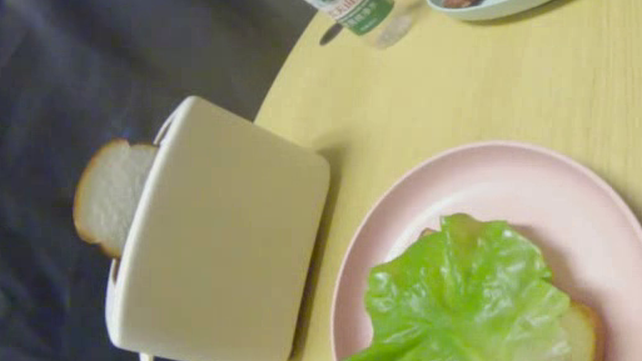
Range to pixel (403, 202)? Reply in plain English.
27.5 centimeters.
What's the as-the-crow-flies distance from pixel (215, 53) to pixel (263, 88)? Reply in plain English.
I get 14.8 centimeters.
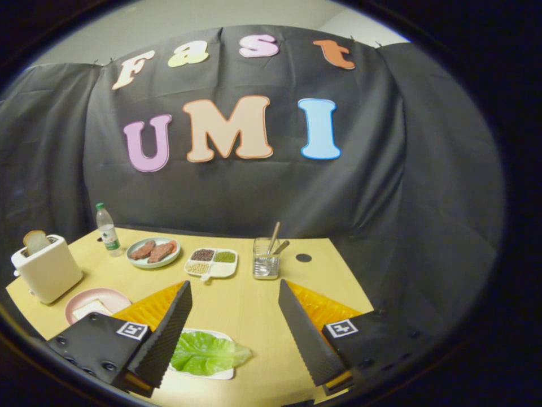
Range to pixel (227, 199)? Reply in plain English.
76.1 centimeters.
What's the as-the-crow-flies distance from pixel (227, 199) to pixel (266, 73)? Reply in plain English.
I get 65.2 centimeters.
